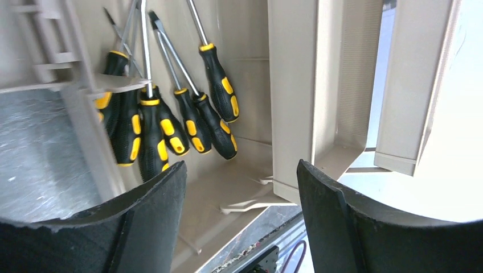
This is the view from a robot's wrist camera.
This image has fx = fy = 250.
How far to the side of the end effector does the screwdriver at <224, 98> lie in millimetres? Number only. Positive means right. -24
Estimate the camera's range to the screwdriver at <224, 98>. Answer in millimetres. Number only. 309
